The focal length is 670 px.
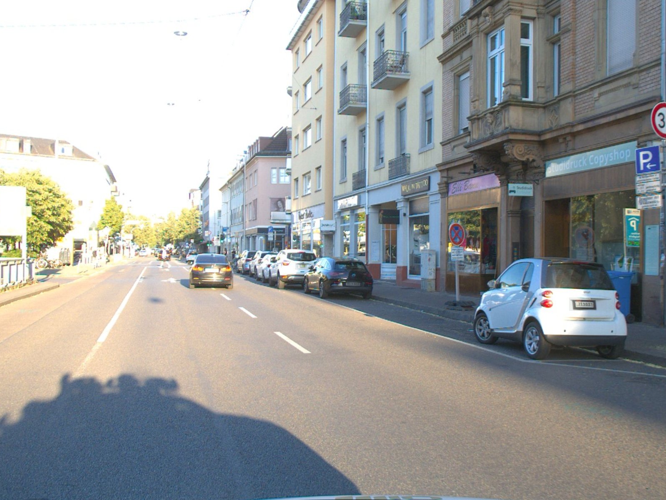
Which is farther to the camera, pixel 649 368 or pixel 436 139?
pixel 436 139

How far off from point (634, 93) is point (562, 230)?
4.42 meters

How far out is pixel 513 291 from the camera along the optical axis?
1143 centimetres

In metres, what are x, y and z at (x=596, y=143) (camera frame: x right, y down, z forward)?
(6.32, -2.44, 15.94)

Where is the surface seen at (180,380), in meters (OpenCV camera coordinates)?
(-1.84, 1.50, 8.20)

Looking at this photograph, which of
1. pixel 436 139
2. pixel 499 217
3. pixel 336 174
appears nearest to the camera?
pixel 499 217

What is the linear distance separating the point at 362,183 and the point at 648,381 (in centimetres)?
2614

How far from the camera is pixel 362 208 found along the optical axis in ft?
116

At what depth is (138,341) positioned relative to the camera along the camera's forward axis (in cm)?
1189

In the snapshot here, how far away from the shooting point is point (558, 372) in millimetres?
9264

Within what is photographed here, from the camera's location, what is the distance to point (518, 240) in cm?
1982

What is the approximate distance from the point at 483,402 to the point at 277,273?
23.4 metres

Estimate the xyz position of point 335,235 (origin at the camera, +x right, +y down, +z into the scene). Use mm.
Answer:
(155, -821, 40092)

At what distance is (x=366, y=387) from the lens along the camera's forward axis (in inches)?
311

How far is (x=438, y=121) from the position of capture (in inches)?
991

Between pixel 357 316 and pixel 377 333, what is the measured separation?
12.6 ft

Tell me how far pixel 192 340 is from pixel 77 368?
2784 millimetres

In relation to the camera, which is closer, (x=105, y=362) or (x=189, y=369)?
(x=189, y=369)

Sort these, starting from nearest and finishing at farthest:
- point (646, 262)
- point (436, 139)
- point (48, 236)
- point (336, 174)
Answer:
point (646, 262) < point (436, 139) < point (336, 174) < point (48, 236)

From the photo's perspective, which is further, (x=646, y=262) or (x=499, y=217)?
(x=499, y=217)

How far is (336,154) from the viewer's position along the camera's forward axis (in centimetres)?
4000

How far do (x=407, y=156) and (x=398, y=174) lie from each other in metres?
1.12

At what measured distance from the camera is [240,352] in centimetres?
1050
